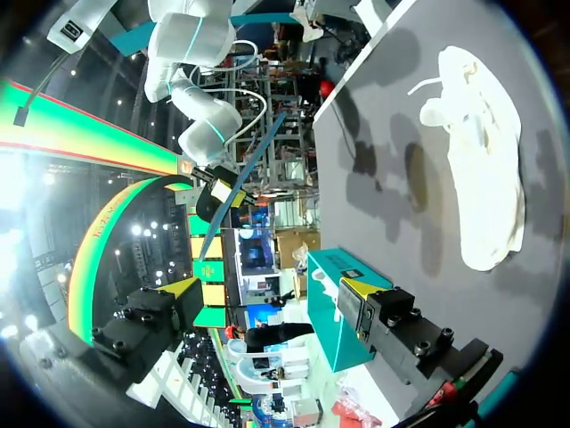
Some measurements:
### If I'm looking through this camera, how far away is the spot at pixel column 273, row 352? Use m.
about 4.807 m

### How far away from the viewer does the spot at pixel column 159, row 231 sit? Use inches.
about 221.0 in

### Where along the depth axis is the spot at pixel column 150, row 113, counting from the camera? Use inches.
about 179.6 in

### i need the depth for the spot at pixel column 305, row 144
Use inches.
about 96.2 in

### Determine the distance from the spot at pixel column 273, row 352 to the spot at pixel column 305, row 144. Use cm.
about 592.2 cm

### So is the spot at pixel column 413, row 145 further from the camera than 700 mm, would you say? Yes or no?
no

